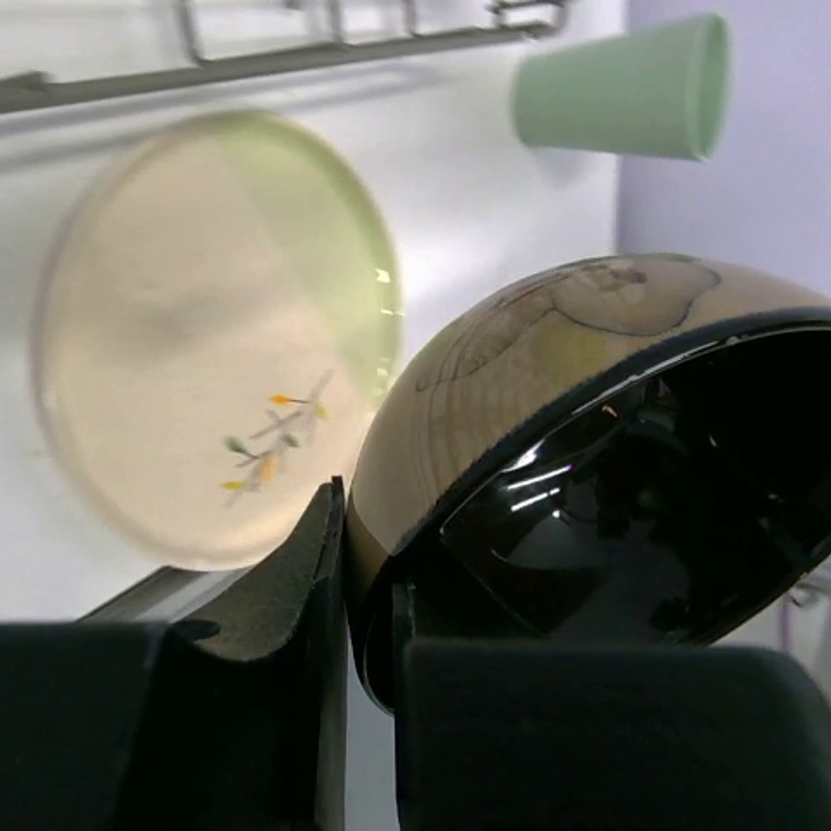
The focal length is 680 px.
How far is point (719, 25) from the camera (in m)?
0.422
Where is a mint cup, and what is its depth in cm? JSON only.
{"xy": [637, 94], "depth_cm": 42.1}
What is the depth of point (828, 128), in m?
0.589
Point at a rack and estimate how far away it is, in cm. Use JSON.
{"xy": [30, 90], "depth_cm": 22.7}
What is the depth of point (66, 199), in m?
0.244
